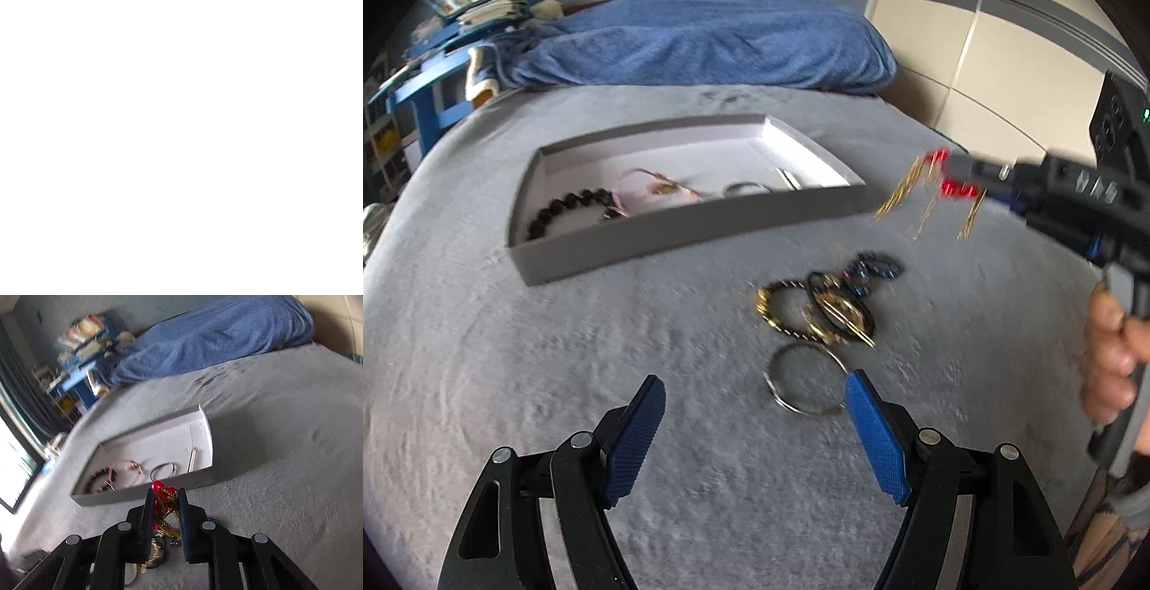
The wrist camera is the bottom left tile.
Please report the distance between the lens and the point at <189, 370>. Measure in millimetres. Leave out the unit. 819
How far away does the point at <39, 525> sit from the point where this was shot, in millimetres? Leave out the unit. 284
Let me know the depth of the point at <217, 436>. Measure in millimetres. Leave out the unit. 320
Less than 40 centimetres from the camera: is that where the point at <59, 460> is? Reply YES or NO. NO.
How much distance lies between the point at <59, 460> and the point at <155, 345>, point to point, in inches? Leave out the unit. 32.2
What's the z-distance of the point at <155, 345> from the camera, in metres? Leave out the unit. 0.894
